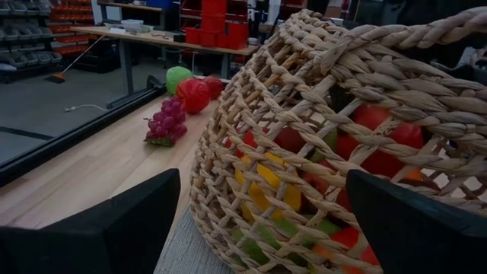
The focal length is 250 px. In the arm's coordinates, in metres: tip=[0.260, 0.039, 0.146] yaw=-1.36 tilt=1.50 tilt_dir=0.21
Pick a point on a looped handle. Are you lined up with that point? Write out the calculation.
Looped handle: at (444, 31)
Going straight down, the gripper lands: below the picture
Error right in the picture ≈ 0.083 m
Error up in the picture ≈ 0.043 m
Picture right, in the arm's axes = (cos(yaw), sin(yaw)) = (cos(-1.36), sin(-1.36)) = (0.209, -0.978)
Picture up, in the arm's axes = (-sin(yaw), cos(yaw)) = (0.978, 0.209)
Move = error right × picture right + error up × picture up = 0.083 × (0.209, -0.978) + 0.043 × (0.978, 0.209) = (0.059, -0.072) m
Target = tip + move = (0.260, 0.039) + (0.059, -0.072) = (0.319, -0.033) m
Distance to move = √(0.059² + (-0.072)²) = 0.093 m
Lined up (within 0.02 m)? 0.093 ≥ 0.02, so no
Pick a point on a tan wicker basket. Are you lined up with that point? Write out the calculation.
Tan wicker basket: at (315, 57)
Going straight down, the gripper lands: below the picture
Error right in the picture ≈ 0.029 m
Error up in the picture ≈ 0.073 m
Picture right, in the arm's axes = (cos(yaw), sin(yaw)) = (cos(-1.36), sin(-1.36)) = (0.209, -0.978)
Picture up, in the arm's axes = (-sin(yaw), cos(yaw)) = (0.978, 0.209)
Move = error right × picture right + error up × picture up = 0.029 × (0.209, -0.978) + 0.073 × (0.978, 0.209) = (0.077, -0.013) m
Target = tip + move = (0.260, 0.039) + (0.077, -0.013) = (0.337, 0.026) m
Distance to move = √(0.077² + (-0.013)²) = 0.078 m
Lined up (within 0.02 m)? 0.078 ≥ 0.02, so no
